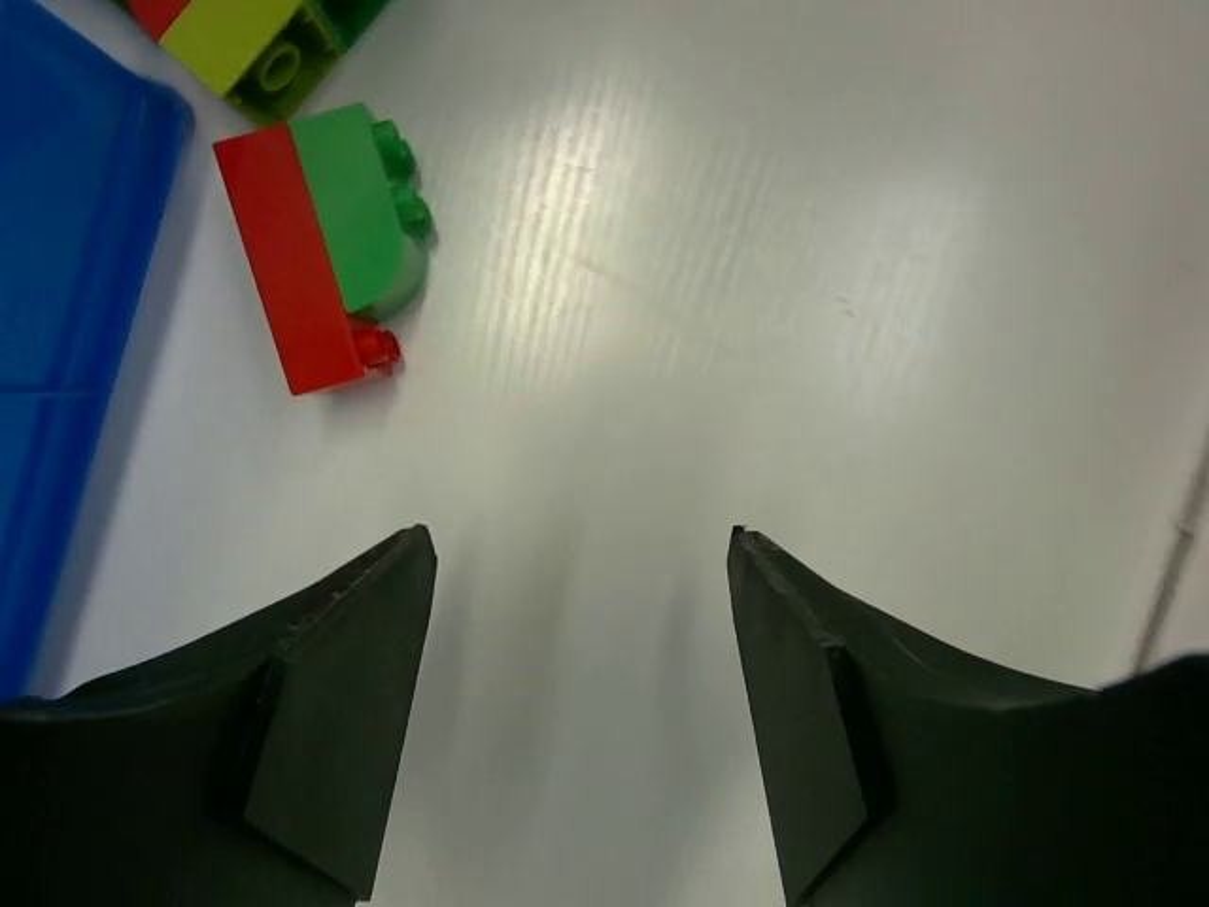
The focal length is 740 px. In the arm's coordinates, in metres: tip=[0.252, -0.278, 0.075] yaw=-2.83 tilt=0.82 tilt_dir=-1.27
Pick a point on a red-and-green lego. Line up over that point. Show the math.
Red-and-green lego: pixel (322, 246)
Spot straight below the gripper: (586, 504)
Gap right in the image: about -0.061 m
Gap up in the image: about 0.067 m
Image right, in the arm's axes = (cos(yaw), sin(yaw)) = (cos(-2.83), sin(-2.83)) = (-0.952, -0.307)
Image up, in the arm's axes = (-sin(yaw), cos(yaw)) = (0.307, -0.952)
Move = gap right * image right + gap up * image up = -0.061 * (-0.952, -0.307) + 0.067 * (0.307, -0.952) = (0.079, -0.045) m
Goal = tip + move = (0.252, -0.278) + (0.079, -0.045) = (0.331, -0.323) m
Length of the move = sqrt(0.079^2 + (-0.045)^2) = 0.091 m
Already lined up (within 0.02 m)? 0.091 >= 0.02, so no
